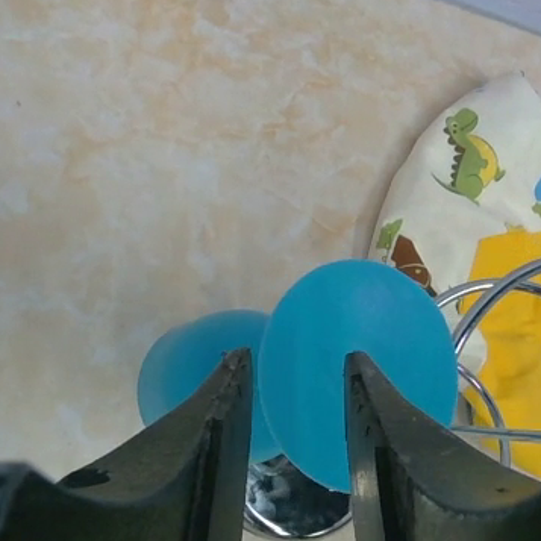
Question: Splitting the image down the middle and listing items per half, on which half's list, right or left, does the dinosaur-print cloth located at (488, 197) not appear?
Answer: left

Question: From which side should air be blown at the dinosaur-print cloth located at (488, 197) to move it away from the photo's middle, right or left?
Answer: left

